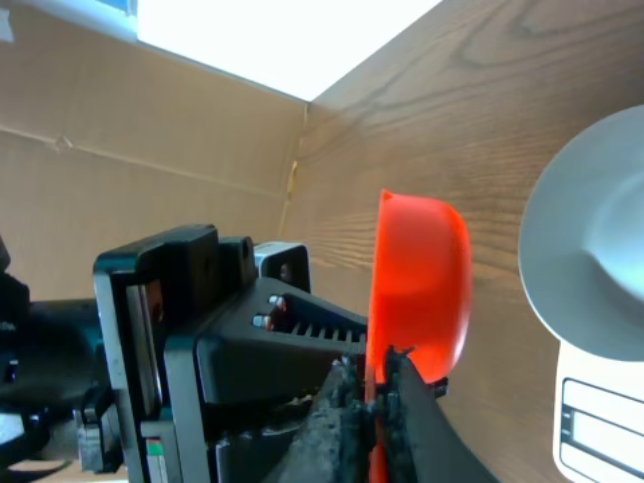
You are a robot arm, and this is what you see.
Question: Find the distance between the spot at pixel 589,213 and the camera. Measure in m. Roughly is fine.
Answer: 0.24 m

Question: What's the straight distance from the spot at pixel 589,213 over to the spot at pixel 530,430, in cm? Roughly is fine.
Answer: 17 cm

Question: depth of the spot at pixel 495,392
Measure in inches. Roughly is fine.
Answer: 13 in

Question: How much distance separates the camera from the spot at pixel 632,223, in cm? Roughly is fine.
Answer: 22 cm

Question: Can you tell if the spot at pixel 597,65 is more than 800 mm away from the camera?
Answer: No

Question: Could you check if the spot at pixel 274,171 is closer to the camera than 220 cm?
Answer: Yes

